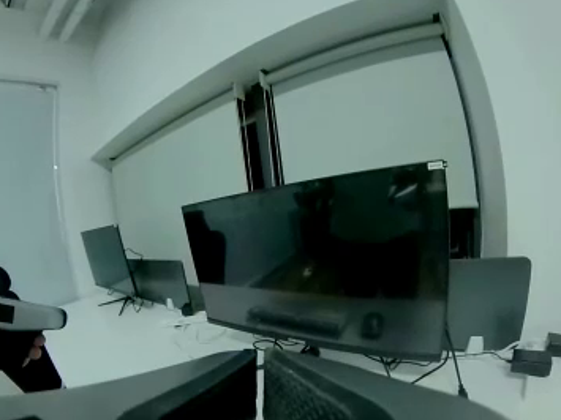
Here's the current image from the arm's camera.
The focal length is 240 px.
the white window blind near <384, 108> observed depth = 70.5 cm.
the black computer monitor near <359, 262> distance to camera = 41.1 cm.
